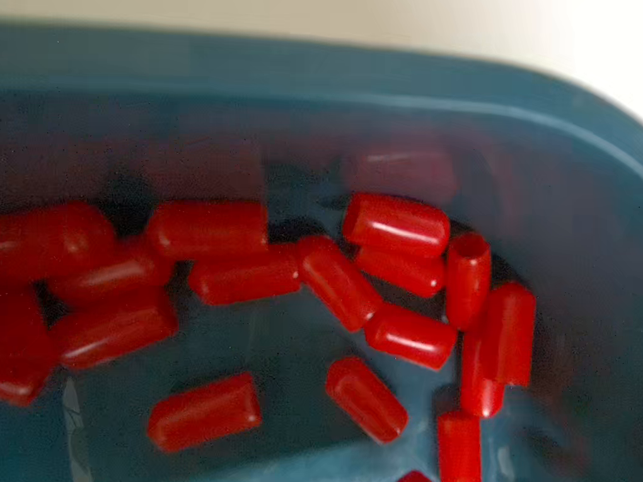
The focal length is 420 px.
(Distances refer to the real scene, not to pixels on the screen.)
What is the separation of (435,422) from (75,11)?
126 millimetres

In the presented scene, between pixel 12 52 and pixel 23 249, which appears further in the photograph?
pixel 23 249

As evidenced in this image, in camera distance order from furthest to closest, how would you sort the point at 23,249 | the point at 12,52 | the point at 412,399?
the point at 412,399 → the point at 23,249 → the point at 12,52

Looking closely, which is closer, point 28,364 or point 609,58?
point 28,364

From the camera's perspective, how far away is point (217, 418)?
10.2 cm

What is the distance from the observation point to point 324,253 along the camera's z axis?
101mm

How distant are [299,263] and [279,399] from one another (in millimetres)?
35

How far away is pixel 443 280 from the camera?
102mm

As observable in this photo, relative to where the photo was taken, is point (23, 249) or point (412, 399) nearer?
point (23, 249)

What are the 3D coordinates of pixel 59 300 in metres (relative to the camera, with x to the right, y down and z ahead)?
(-0.053, 0.013, 0.102)

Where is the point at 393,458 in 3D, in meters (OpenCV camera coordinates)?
(0.020, 0.057, 0.111)

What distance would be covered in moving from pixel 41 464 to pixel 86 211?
0.192ft

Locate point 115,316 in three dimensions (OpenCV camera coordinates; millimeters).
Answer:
(-42, 16, 99)

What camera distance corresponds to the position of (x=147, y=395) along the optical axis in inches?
4.29

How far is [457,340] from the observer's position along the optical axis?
0.367ft

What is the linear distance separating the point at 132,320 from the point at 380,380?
0.060m

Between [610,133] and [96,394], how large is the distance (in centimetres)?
11.6

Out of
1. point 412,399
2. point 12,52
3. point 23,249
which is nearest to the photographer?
point 12,52

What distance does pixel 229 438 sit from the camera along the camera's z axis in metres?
0.110

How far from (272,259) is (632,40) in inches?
4.79

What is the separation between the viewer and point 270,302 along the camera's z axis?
0.110 metres

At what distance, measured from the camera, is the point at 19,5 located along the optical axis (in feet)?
0.365

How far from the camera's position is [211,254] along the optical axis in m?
0.099
